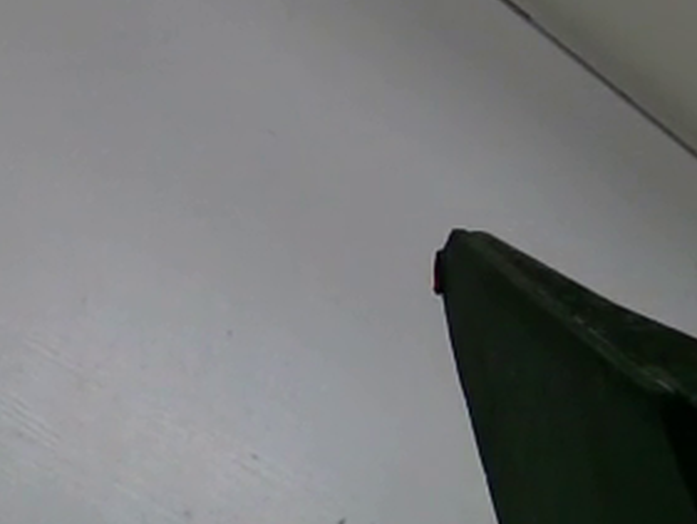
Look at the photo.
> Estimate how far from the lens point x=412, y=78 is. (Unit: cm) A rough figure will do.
77 cm
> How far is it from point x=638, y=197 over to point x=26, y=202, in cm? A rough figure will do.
57 cm
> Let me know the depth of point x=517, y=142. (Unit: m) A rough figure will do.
0.82 m
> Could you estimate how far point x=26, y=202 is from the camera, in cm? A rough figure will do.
53 cm
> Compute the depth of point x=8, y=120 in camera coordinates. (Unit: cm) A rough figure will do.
54 cm
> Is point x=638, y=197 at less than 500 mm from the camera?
no
